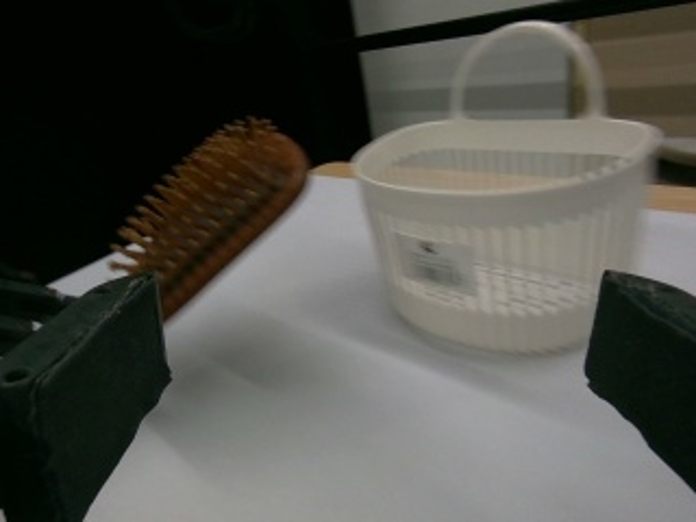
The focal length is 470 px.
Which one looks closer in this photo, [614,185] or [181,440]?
[614,185]

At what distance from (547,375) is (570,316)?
0.03 m

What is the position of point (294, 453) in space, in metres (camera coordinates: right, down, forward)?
(-0.026, 0.095, 0.233)

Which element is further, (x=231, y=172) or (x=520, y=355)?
(x=520, y=355)

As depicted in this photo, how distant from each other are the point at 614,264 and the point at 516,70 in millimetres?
1308

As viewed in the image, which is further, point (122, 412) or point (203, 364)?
point (203, 364)

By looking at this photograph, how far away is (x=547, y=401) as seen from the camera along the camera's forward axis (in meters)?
0.23

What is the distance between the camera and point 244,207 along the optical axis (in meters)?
0.23

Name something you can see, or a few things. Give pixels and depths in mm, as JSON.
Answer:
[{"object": "brush", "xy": [216, 205], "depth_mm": 234}, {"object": "basket", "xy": [510, 218], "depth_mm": 215}]

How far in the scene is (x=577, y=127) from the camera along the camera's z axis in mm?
273

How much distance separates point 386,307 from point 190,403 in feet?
0.46

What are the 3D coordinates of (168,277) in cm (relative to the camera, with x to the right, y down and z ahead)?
(-8.9, 0.8, 23.1)

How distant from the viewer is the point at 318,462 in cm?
22.6

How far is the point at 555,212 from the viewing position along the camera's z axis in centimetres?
21.1

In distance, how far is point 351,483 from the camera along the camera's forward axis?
212 mm

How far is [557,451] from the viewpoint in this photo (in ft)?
0.68

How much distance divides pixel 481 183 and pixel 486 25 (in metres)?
0.91

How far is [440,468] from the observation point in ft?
0.69
